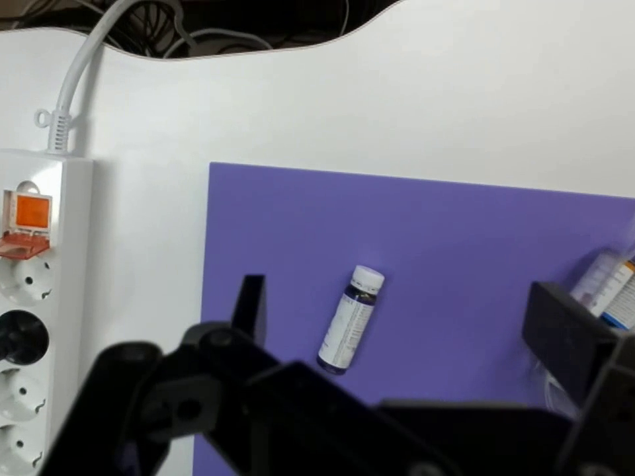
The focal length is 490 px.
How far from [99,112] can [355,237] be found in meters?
0.21

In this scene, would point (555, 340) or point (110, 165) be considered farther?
point (110, 165)

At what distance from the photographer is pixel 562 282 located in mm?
362

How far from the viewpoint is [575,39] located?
1.118 feet

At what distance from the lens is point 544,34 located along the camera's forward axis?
1.117 ft

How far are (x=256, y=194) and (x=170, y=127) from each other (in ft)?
0.26

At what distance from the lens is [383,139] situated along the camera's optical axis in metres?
0.35

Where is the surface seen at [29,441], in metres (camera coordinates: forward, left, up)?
(0.341, 0.206, -0.146)

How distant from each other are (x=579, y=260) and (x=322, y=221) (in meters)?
0.19

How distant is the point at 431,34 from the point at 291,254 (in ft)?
0.60

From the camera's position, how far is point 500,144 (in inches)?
13.76

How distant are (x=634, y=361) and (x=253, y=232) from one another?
27.3cm

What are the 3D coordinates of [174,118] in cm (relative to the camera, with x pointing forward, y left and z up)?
(34.8, 10.3, 8.6)

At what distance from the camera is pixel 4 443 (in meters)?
0.35

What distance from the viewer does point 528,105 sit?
34.6 cm

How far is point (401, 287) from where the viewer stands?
36.2 cm

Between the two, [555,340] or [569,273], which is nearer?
[555,340]

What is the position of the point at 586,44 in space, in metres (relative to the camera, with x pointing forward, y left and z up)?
(0.341, -0.186, 0.134)

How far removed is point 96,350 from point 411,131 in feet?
0.94

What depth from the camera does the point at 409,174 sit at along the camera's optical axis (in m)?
0.35
